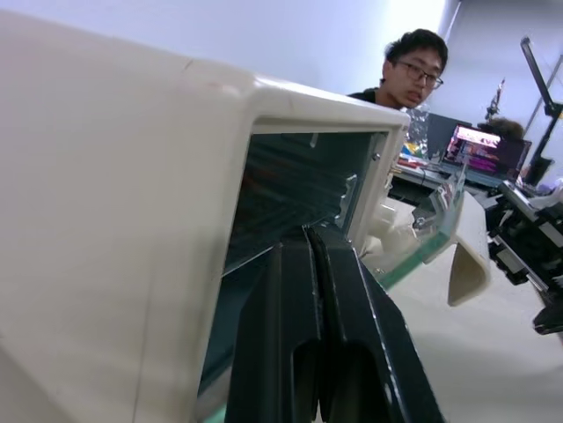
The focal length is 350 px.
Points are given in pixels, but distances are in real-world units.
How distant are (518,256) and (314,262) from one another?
25.4cm

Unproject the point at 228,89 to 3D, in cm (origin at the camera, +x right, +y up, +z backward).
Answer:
(-1.5, 3.4, -9.5)

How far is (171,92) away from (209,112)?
0.044ft

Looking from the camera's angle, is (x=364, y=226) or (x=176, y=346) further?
(x=364, y=226)

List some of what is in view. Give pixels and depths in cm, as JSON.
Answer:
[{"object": "person", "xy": [413, 66], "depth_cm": 98.2}]

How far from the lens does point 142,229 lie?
111 millimetres

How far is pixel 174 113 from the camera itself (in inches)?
3.94

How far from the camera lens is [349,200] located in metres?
0.33

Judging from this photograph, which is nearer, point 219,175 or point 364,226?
point 219,175

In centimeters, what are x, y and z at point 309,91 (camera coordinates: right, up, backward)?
(1.0, 4.5, -12.9)

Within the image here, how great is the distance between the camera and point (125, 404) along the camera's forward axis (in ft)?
0.44

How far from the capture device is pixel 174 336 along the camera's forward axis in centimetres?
11.3

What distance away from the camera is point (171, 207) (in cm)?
10.6

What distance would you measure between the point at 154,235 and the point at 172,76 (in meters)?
0.05

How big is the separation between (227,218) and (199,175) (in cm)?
1.5

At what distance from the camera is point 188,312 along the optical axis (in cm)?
11.0

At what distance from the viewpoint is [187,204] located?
0.10m
